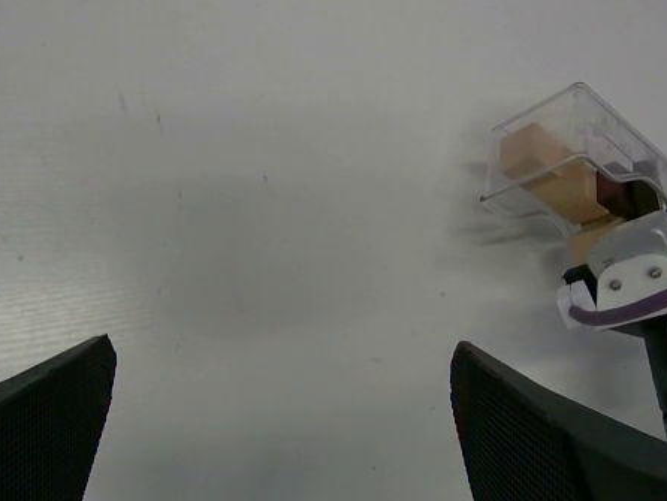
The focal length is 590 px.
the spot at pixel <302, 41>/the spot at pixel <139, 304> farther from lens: the spot at pixel <302, 41>
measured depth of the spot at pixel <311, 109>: 18.0 in
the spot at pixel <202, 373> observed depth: 15.2 in
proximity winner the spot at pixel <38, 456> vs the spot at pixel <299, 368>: the spot at pixel <38, 456>
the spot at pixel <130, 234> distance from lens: 15.3 in
